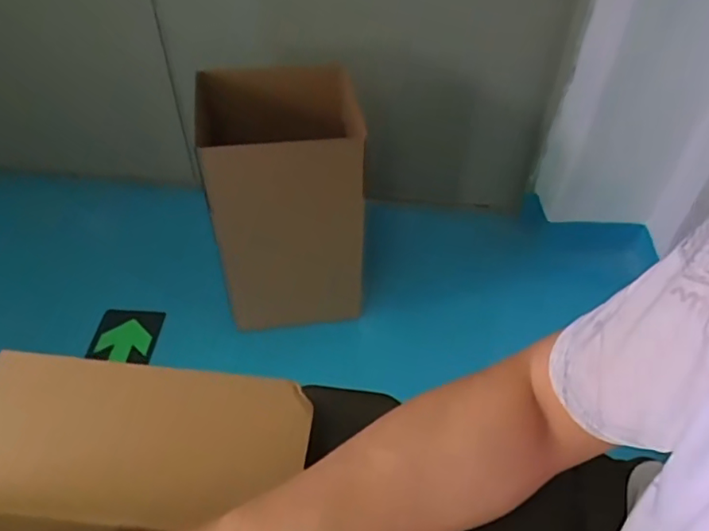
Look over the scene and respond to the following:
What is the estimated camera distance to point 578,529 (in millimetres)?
473

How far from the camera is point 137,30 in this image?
1.343 metres

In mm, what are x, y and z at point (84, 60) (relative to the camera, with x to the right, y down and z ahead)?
(-718, -546, 1518)

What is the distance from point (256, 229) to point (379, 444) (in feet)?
2.779

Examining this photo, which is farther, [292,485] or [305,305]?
[305,305]

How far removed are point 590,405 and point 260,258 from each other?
3.189 ft

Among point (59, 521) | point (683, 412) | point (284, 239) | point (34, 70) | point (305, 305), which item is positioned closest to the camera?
point (683, 412)

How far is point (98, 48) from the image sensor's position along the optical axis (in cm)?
146.8

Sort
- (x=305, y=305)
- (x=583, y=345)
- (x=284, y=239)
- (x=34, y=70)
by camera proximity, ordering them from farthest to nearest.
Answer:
(x=34, y=70) → (x=305, y=305) → (x=284, y=239) → (x=583, y=345)

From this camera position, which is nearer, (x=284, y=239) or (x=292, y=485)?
(x=292, y=485)

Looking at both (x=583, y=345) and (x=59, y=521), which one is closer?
(x=583, y=345)

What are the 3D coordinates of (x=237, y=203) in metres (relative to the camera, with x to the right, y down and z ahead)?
(-0.230, -0.123, 1.122)

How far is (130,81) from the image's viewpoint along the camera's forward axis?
154.4cm

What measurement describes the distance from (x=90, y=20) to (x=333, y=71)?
2.295ft

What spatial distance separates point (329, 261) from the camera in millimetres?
1286

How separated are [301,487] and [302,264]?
3.032 feet

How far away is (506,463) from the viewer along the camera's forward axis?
38.5 cm

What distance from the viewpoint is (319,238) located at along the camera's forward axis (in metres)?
1.230

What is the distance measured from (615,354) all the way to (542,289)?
4.655 ft

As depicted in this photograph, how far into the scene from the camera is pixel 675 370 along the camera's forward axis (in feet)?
0.954

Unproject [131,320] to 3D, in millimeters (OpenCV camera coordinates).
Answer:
(-552, 137, 1414)

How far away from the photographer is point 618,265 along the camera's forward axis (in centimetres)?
166.8

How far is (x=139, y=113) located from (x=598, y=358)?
1613mm
